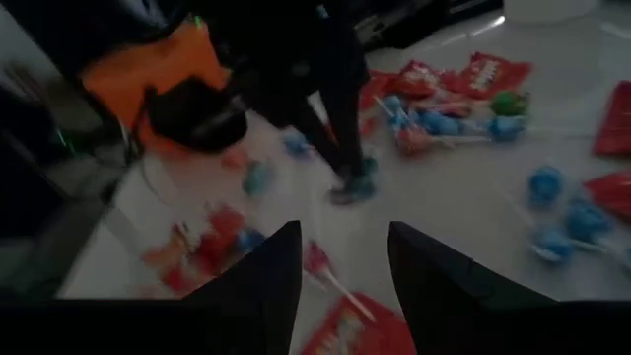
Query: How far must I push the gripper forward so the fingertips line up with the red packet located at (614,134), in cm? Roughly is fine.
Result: 15 cm
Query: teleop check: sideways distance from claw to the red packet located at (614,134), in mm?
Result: right 225 mm
